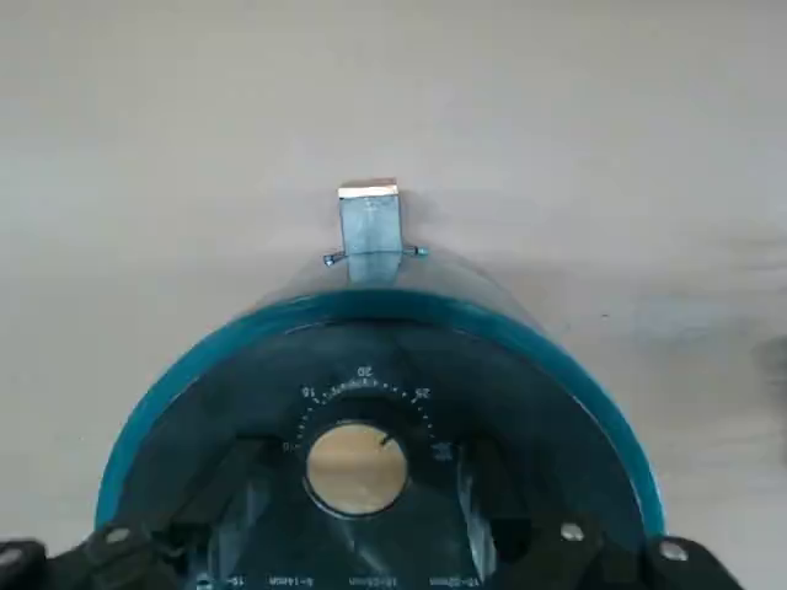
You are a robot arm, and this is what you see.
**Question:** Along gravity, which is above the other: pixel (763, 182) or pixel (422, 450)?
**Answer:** pixel (422, 450)

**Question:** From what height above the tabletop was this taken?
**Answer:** 41.5 centimeters

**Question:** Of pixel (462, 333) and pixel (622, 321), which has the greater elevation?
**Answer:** pixel (462, 333)

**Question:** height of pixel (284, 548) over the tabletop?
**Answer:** 26.1 centimeters

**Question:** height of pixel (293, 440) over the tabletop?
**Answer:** 26.2 centimeters

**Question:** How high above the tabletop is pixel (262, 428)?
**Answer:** 26.2 centimeters

